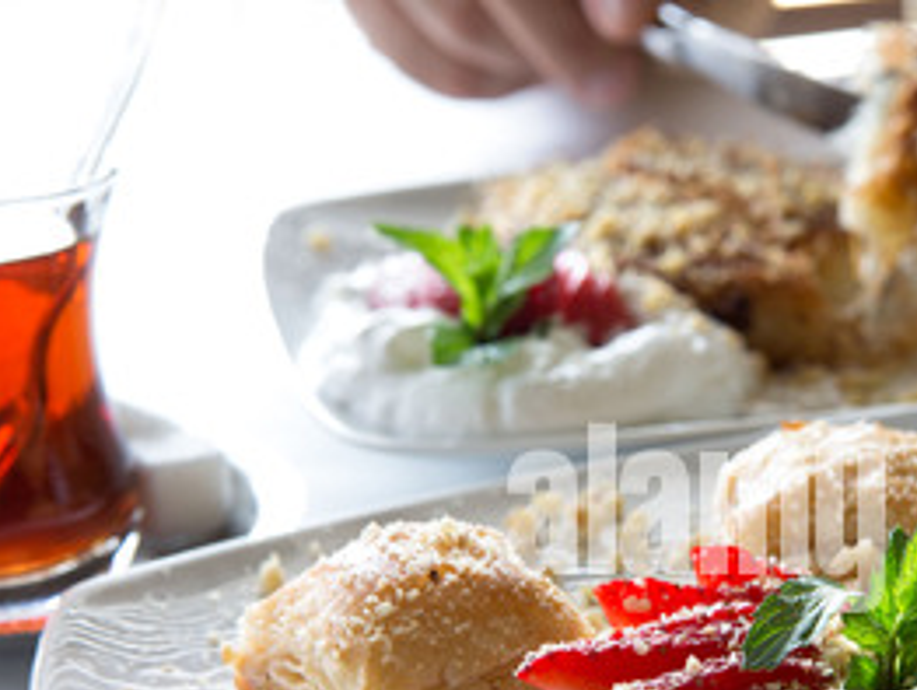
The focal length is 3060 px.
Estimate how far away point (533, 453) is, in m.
0.585
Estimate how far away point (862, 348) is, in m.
0.671
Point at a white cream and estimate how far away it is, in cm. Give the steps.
Location: (519, 373)
Edges: (302, 362), (757, 380)
Span in pixels = sqrt((757 - 302)^2 + (380 - 362)^2) = 455 px
Real span ≈ 9.0 cm
Distance = focal length * real span / span in pixels = 3060 * 9.0 / 455 = 60.5 cm
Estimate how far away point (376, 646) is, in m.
0.447
